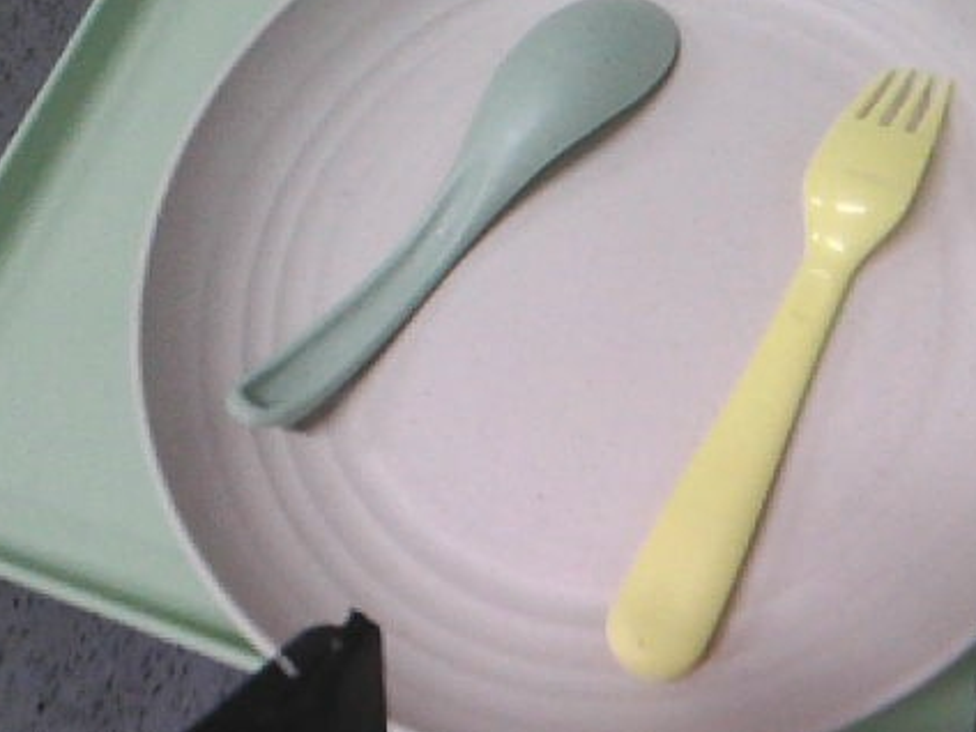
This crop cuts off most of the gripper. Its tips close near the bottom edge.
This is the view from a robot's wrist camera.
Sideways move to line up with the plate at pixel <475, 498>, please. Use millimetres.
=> 44 mm to the left
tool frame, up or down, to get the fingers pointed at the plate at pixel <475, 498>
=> down
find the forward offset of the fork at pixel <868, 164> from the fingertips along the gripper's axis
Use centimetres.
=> about 17.6 cm
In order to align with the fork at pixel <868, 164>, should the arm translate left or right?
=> right
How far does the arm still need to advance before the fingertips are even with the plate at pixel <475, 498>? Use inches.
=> about 5.5 in
